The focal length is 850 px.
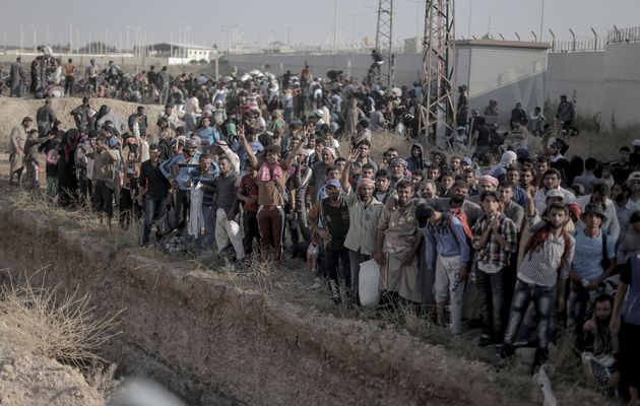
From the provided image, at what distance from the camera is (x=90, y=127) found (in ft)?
64.7

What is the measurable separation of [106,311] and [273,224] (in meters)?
3.43

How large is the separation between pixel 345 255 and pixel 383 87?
17.8 m

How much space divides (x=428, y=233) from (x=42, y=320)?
17.4 ft

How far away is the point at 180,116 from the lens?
2591cm

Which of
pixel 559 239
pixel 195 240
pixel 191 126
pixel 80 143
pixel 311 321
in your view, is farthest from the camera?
pixel 191 126

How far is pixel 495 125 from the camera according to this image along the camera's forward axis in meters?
18.8

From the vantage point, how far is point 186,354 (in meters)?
11.4

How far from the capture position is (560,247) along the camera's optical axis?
784cm

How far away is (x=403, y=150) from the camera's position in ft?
61.0

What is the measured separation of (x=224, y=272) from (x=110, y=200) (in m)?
3.60

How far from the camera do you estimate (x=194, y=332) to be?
1132 centimetres

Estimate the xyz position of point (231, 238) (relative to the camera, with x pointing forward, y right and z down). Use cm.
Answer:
(1152, -121, 48)

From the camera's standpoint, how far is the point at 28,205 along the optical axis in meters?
15.6

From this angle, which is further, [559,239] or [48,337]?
[48,337]

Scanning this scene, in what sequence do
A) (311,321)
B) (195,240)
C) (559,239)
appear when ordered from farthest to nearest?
(195,240) > (311,321) > (559,239)

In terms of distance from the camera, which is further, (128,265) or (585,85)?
(585,85)

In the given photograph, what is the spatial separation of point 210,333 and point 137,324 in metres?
1.77

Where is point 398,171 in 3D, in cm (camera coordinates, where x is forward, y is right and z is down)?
(1043, 97, -39)

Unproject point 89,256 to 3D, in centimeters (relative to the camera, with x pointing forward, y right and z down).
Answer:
(1340, -365, 85)

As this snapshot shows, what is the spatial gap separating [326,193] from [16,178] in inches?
448

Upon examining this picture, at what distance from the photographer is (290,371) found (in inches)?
391

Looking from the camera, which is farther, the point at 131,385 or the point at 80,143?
the point at 80,143
